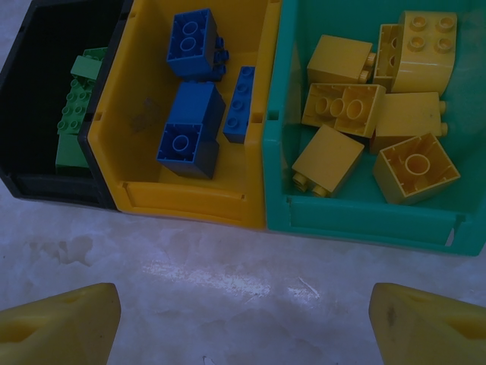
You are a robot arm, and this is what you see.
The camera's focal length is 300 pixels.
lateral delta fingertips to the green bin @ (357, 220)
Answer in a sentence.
I'd say 2.6 in right.
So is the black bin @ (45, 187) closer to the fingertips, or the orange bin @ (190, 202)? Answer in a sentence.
The orange bin is nearest.
